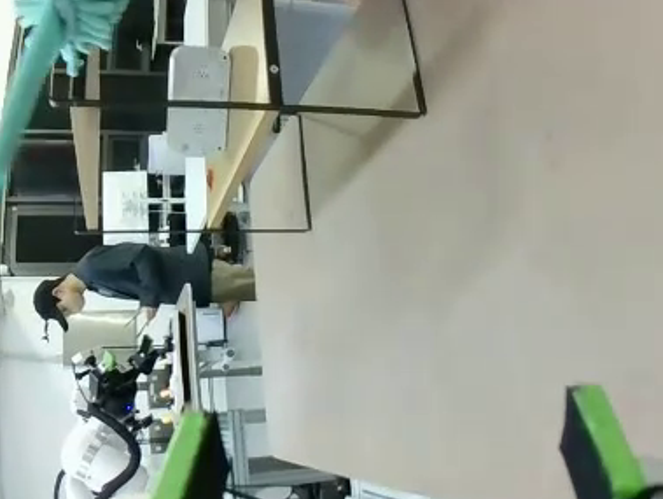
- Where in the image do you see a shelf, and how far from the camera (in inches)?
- (273, 51), 22.3 inches
